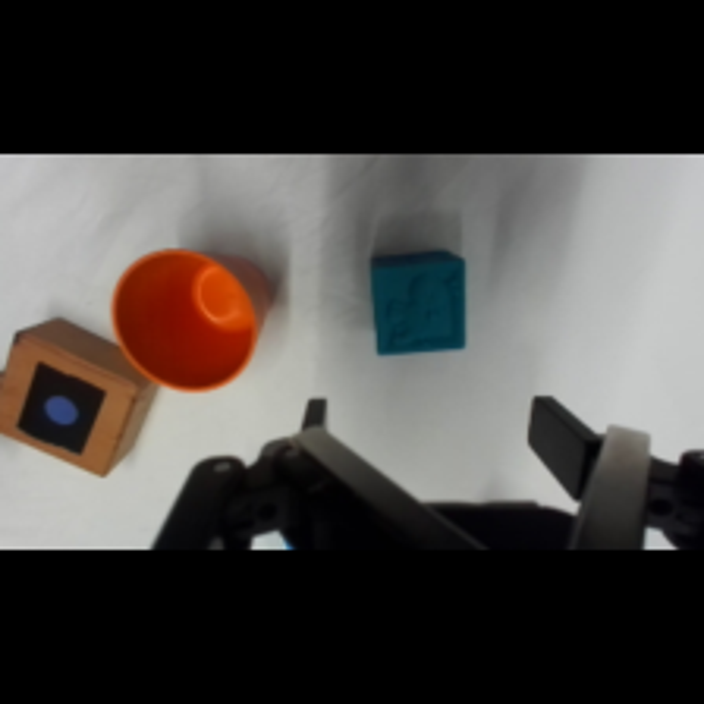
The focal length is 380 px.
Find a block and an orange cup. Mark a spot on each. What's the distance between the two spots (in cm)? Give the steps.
Block: pixel (67, 391), depth: about 26.7 cm
Orange cup: pixel (190, 322), depth: about 26.8 cm
Offset across the image: about 9.8 cm
Depth offset = 26.8 - 26.7 = 0.1 cm
Total distance = sqrt(offset across the image^2 + depth offset^2) = sqrt(9.8^2 + 0.1^2) = 9.8 cm
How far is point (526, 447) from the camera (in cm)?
31.6
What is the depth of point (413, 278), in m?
0.225
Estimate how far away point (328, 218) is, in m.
0.263
